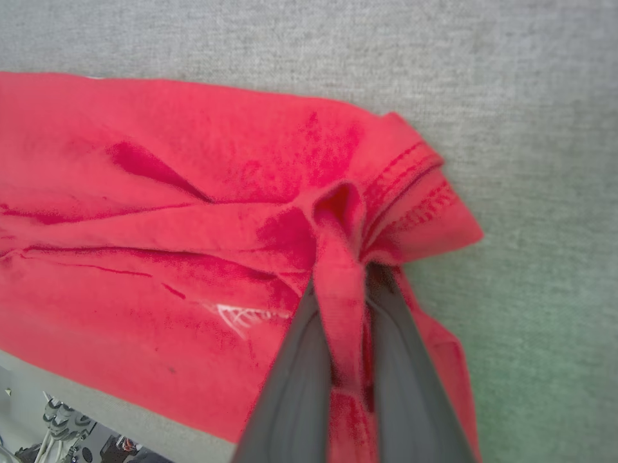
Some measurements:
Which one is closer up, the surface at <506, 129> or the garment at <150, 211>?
the surface at <506, 129>

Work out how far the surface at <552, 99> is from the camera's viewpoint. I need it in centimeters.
7.3 centimeters

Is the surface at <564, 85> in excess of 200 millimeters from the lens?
no

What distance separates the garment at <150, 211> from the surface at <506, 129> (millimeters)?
124 millimeters

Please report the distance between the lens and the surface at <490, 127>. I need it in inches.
3.1 inches

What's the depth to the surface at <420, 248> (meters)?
0.089 meters

